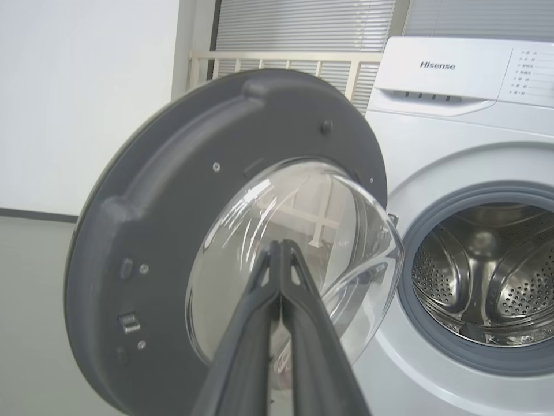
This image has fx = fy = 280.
Operator: What's the z-distance of the surface at 481,151 from the camera in cm? Roughly is fine. Reply in plain English.
Robot: The depth of the surface at 481,151 is 46 cm.
Operator: Distance of the surface at 448,269 from the lens in cm? Roughly is fine. Reply in plain English.
Robot: The distance between the lens and the surface at 448,269 is 82 cm.
Operator: Check if the surface at 6,398 is closer to camera than the surface at 551,105. (yes/no)
Robot: no
